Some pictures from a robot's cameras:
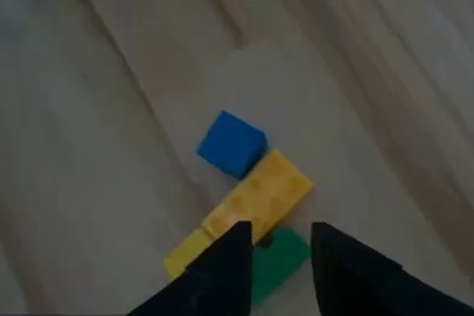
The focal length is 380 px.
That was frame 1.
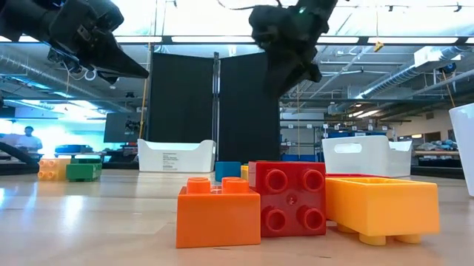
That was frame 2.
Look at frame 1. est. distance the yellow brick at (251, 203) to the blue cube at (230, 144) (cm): 3.6
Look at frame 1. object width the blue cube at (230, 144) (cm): 3.5
